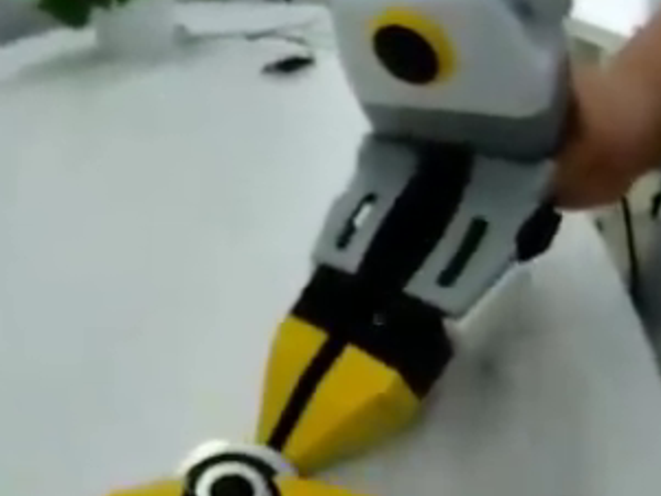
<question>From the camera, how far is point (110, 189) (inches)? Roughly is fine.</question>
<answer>11</answer>
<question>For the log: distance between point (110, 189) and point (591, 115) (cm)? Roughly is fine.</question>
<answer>28</answer>
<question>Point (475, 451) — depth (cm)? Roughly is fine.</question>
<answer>16</answer>
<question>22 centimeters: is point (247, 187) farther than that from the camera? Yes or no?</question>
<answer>yes</answer>
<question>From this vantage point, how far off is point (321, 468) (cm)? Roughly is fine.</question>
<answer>15</answer>
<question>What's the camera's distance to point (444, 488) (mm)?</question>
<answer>144</answer>
